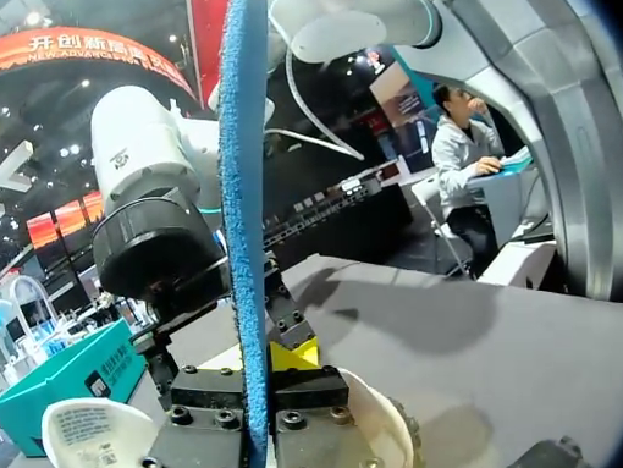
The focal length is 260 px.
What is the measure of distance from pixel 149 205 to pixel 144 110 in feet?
0.545

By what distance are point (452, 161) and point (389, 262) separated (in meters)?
1.459

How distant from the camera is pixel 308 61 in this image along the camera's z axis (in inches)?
12.10

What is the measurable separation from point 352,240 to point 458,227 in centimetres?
134.2

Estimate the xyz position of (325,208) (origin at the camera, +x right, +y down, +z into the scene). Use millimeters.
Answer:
(138, -249, 2508)

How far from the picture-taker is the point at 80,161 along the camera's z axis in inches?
164.60

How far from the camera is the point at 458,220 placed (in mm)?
1234

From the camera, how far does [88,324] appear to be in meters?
3.542

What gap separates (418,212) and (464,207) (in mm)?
2364

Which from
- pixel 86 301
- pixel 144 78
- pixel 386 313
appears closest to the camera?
pixel 386 313

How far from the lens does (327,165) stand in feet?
8.512

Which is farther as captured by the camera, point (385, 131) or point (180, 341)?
point (385, 131)

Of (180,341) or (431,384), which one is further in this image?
(180,341)

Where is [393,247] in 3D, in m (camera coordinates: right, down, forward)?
(0.903, 0.135, 2.722)

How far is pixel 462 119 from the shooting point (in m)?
1.138

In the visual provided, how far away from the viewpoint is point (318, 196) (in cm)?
254.9

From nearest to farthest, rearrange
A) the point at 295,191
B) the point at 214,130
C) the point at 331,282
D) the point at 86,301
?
the point at 214,130, the point at 331,282, the point at 295,191, the point at 86,301

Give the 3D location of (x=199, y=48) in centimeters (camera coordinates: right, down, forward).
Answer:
(-184.6, -345.6, 349.6)

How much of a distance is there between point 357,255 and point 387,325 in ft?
7.318

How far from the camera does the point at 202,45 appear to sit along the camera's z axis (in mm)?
3450

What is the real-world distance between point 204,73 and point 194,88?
49.2cm

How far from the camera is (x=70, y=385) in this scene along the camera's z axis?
21.2 cm

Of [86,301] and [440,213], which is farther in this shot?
[86,301]
